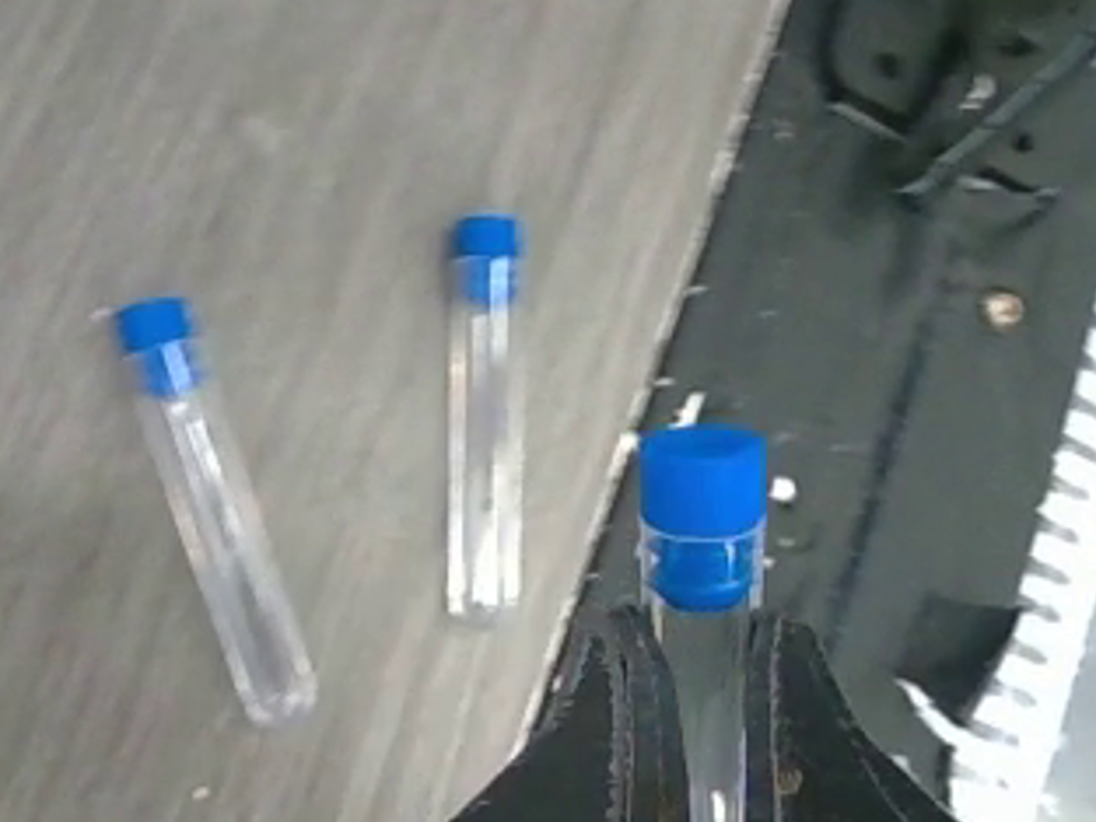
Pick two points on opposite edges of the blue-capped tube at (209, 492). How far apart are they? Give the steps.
True size ≈ 8.4 cm
Endpoints: (142, 301), (289, 720)
Apparent size = √((289 - 142)² + (720 - 301)²) = 444 px
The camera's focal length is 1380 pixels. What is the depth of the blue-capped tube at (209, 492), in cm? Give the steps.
Depth = focal length · true size / apparent size = 1380 · 8.4 / 444 = 26.1 cm
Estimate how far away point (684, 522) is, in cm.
13.6
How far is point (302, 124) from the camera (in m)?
0.276
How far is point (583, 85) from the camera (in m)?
0.301
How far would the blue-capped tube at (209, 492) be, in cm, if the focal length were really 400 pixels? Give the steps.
Depth = focal length · true size / apparent size = 400 · 8.4 / 444 = 7.6 cm
